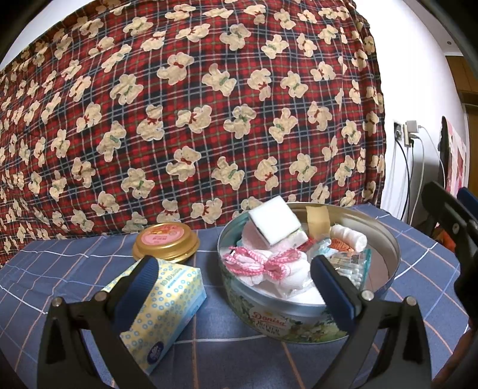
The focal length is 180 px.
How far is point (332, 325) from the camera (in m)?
0.120
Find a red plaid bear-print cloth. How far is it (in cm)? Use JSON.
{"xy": [140, 114], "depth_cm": 30.4}
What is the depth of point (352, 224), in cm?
30.3
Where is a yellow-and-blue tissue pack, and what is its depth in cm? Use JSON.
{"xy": [176, 296], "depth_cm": 15.7}
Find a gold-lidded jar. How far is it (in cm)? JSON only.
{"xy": [170, 241], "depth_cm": 27.2}
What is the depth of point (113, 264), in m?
0.281
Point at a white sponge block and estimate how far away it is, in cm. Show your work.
Pixel: (272, 217)
Opposite edges: (263, 203), (286, 236)
Size in pixels = √((286 − 263)² + (236 − 203)²) = 40 px
Physical size ≈ 5.7 cm
Depth = focal length × physical size ÷ size in pixels = 180 × 5.7 ÷ 40 = 25.6 cm
